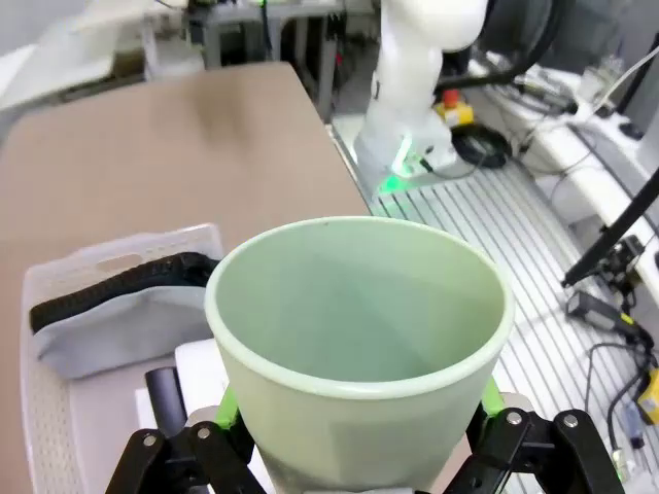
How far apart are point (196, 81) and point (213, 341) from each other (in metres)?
0.604

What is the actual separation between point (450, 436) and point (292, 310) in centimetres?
6.5

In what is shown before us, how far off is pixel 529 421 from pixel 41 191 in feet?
2.192

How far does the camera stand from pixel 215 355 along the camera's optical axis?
0.961 ft

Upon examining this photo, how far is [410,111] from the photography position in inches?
24.07

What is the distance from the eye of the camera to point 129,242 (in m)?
0.332

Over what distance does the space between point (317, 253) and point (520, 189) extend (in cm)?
74.4

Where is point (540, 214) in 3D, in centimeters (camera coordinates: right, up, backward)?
(41.4, 10.3, -67.8)

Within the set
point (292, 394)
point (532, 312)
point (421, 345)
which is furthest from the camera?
point (532, 312)

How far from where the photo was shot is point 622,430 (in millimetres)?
393

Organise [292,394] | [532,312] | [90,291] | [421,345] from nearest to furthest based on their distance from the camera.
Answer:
1. [292,394]
2. [421,345]
3. [90,291]
4. [532,312]

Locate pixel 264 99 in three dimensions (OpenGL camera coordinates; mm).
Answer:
(-136, 310, -638)

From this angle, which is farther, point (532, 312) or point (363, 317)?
point (532, 312)

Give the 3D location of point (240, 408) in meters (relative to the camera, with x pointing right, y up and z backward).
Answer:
(-0.025, -0.037, -0.090)

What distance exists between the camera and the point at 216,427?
0.306 ft

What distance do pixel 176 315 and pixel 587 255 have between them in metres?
0.529

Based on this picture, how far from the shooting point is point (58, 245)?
16.11 inches

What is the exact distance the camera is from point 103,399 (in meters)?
0.313

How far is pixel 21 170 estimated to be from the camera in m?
0.484

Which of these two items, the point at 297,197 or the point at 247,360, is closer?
the point at 247,360

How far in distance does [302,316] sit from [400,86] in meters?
0.562

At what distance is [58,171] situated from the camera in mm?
489

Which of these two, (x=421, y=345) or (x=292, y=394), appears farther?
(x=421, y=345)
